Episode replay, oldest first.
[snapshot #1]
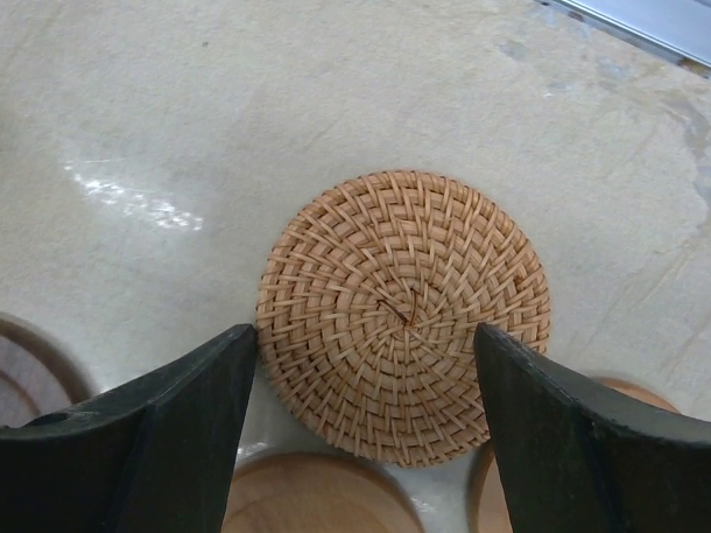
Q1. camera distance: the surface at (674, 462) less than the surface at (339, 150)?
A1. Yes.

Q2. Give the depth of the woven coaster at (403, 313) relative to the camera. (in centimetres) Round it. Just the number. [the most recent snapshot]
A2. 15

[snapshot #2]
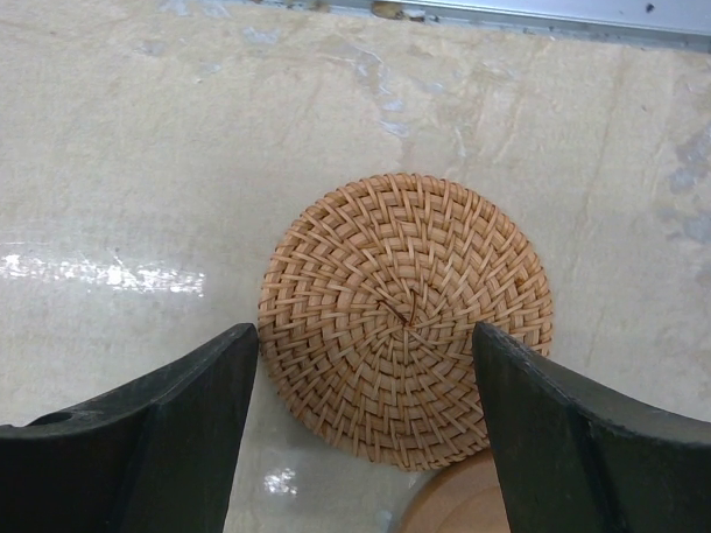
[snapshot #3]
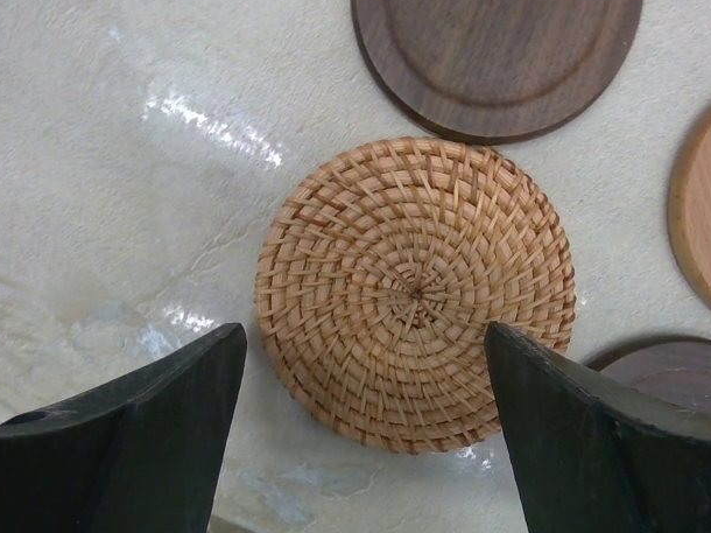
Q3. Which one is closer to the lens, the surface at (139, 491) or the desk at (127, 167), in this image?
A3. surface at (139, 491)

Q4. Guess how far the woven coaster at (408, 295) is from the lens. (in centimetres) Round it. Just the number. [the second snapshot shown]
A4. 15

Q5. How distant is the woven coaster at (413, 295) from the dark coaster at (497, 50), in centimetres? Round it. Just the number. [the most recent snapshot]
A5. 8

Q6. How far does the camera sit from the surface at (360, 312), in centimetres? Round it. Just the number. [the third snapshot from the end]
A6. 15

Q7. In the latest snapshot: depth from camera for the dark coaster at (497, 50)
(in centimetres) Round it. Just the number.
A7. 14

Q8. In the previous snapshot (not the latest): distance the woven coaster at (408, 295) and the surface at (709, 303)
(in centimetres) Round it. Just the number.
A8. 11

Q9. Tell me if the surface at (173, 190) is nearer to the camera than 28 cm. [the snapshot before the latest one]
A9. Yes.

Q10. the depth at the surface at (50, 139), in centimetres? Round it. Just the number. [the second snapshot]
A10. 16

